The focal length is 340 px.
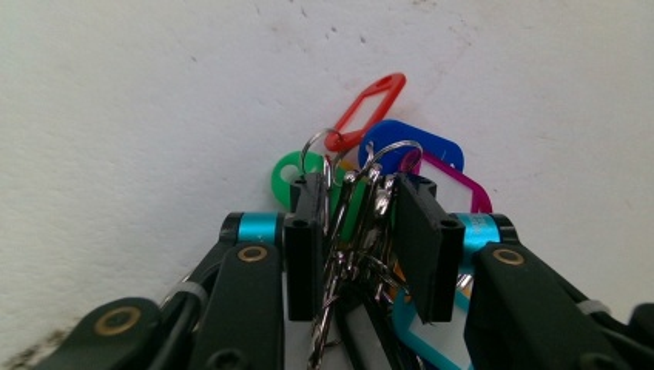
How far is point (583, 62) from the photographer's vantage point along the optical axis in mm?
170

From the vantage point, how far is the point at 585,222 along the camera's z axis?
138 mm

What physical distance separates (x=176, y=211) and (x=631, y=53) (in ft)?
0.776

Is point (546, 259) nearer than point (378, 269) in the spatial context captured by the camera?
No

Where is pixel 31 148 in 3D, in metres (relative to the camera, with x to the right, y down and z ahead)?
(-0.105, -0.013, 0.119)

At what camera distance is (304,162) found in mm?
120

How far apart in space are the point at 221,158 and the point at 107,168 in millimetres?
40

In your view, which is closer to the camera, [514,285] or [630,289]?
[514,285]

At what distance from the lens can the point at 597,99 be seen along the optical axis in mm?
162

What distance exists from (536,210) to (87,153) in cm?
17.6

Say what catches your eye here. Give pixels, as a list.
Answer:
- metal rings (378, 156)

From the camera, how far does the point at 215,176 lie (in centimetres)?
12.3

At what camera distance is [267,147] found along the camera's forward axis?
0.427ft

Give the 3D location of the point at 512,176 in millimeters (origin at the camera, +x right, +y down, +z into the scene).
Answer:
(79, -3, 141)

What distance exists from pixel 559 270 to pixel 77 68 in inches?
8.12

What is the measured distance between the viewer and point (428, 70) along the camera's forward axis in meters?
0.154

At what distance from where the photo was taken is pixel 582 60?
17.0cm

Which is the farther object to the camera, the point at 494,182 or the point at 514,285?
the point at 494,182
